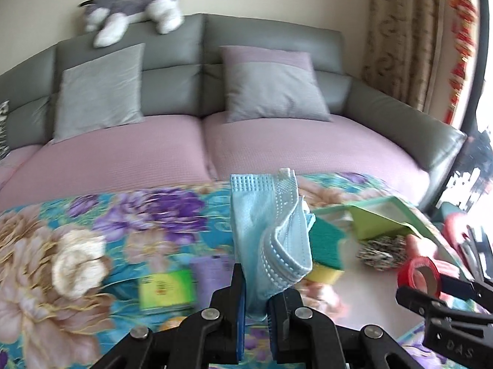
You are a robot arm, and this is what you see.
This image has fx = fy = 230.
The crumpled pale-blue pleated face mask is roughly 36 millimetres across.
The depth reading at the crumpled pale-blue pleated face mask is 102 millimetres.
